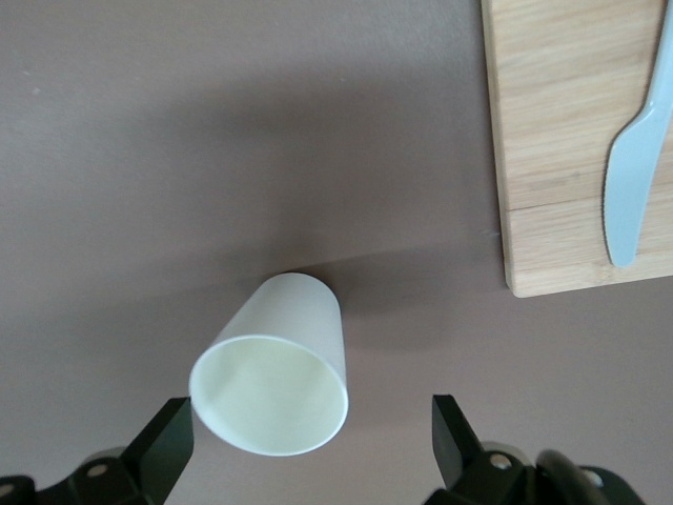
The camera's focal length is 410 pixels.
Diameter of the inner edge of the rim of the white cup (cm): 7.1 centimeters
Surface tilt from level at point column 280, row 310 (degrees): 83°
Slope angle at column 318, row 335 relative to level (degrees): 83°
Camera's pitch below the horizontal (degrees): 66°
